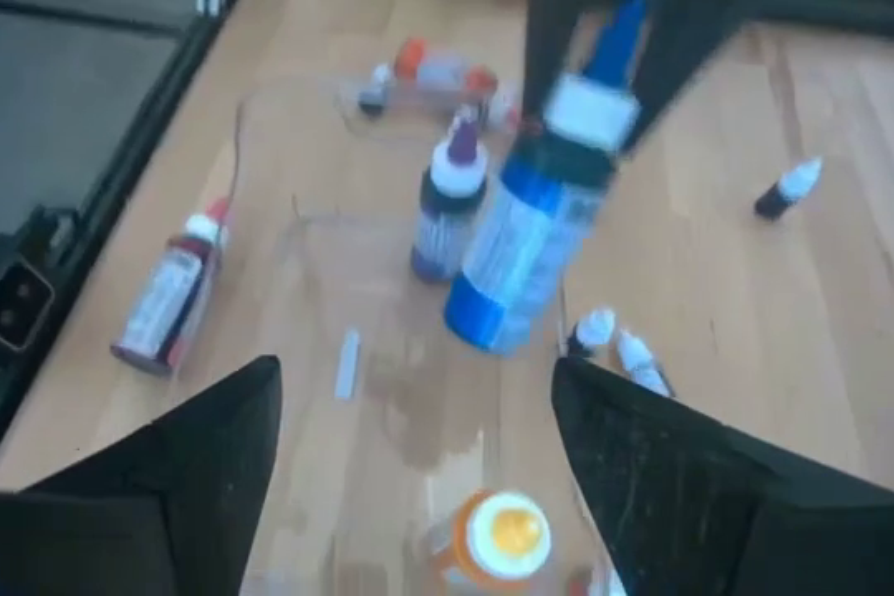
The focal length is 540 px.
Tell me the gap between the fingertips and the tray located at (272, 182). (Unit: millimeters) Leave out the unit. 308
